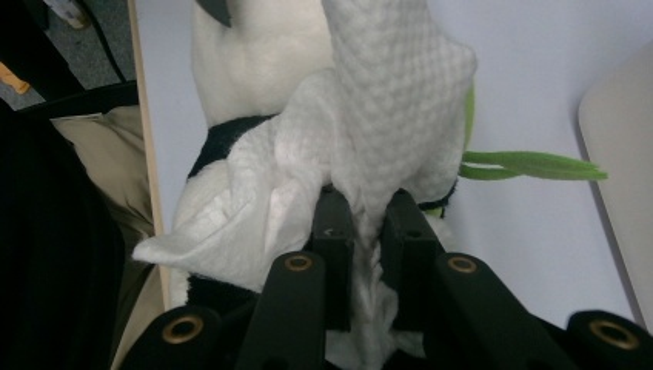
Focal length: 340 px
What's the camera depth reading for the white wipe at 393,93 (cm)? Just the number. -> 8.0
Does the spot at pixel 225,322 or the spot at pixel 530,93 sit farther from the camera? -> spot at pixel 530,93
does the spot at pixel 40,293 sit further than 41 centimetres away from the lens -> No.
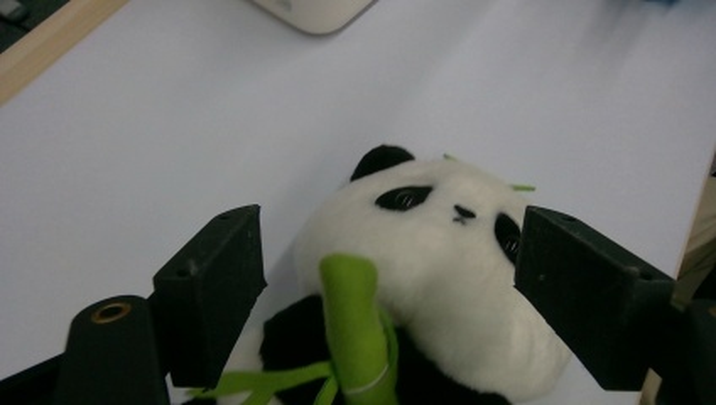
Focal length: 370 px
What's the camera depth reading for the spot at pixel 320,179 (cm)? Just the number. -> 27.8
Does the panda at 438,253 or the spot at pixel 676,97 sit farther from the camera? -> spot at pixel 676,97
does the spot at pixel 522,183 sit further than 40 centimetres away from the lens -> No.
